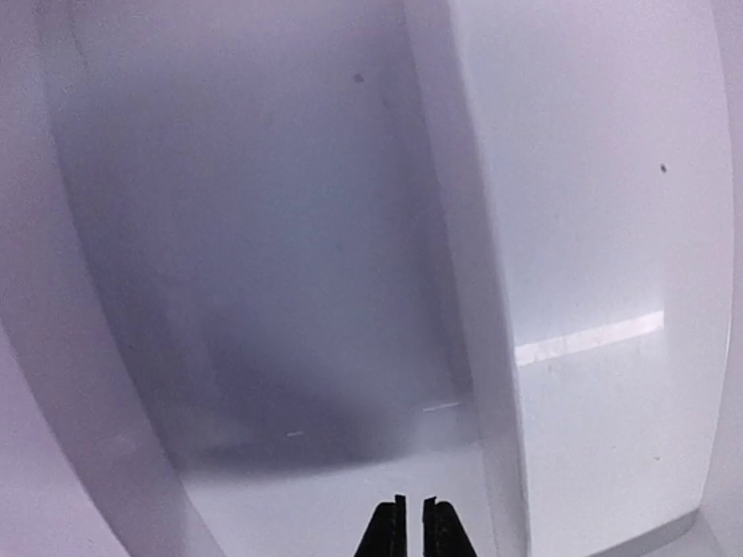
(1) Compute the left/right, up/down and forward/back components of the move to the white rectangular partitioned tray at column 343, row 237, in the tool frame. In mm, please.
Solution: Left by 14 mm, then up by 55 mm, then forward by 24 mm.
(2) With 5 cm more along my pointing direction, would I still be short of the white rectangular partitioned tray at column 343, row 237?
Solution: No.
